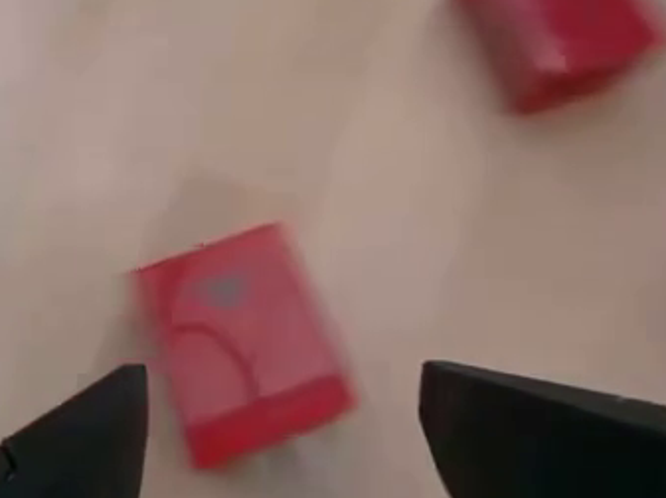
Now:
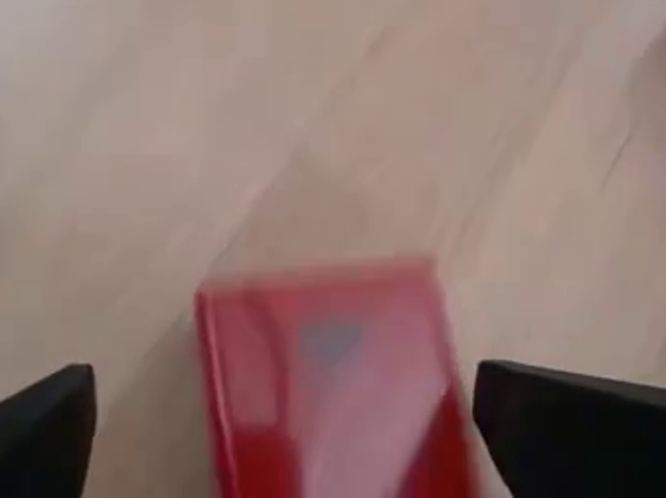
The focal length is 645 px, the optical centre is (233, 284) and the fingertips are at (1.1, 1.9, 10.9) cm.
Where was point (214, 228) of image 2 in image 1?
[137, 232]
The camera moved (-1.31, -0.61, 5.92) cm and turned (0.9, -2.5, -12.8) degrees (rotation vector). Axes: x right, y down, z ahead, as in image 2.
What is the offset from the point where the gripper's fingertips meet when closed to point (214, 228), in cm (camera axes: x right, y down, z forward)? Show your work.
Match in image 1: (137, 232)
Lens distortion: small
With the camera's turn undone = (137, 232) rotated by (-0.9, 2.5, 12.8) degrees = (178, 226)
Disparity in x = 178 - 214 = -36 px
Pixels from centre = 178 - 233 = -55 px
Depth = (focal length * move right - pixels from centre * move ahead) / disparity = (645 * (-1.31) - (-55) * 5.92) / (-36) = (-844.95 - (-325.6)) / (-36) = -519.35 / (-36) = 14.4 cm
Right of the camera = (x - centre x) * depth / focal length = (214 - 233) * 14.4 / 645 = -0.4 cm
Down from the camera = (y - centre y) * depth / focal length = (228 - 284) * 14.4 / 645 = -1.3 cm
Offset = (right, down, depth) - fingertips = (-0.4, -1.3, 14.4) - (1.1, 1.9, 10.9) = (-1.5, -3.2, 3.5) cm
Would closing now pinch that exact spot? no
